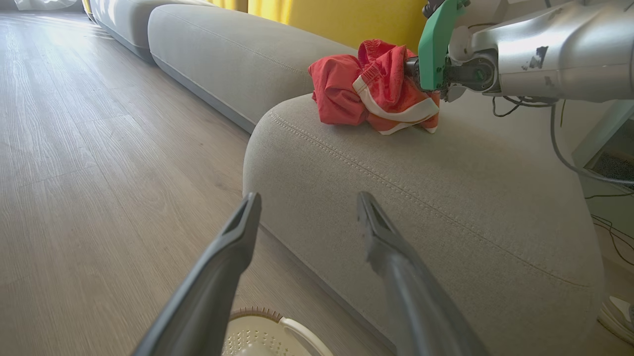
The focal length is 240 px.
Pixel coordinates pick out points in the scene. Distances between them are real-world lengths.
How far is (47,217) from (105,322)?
1.117 feet

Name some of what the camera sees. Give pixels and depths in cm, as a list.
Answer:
- seat cushion [446,198]: 30.8 cm
- yellow wall [346,20]: 112.0 cm

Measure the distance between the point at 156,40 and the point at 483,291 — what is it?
1.600 m

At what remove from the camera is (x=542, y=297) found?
0.833 feet

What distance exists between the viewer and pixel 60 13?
2302 mm

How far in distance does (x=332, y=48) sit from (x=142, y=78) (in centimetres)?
108.7

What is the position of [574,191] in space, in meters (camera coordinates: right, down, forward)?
(0.414, 0.032, 0.364)

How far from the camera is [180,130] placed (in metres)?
0.947

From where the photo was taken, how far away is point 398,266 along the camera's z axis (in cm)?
7.6

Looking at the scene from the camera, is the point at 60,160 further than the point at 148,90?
No

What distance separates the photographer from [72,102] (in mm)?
985

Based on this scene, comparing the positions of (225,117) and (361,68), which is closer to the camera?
(361,68)

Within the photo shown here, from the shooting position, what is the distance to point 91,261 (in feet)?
1.618

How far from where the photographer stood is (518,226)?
285 millimetres

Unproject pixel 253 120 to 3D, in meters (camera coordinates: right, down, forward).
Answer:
(-0.216, -0.179, 0.853)

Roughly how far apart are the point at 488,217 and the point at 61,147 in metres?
1.147

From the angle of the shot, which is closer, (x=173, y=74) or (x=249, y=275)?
(x=249, y=275)

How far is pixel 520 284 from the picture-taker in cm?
25.9
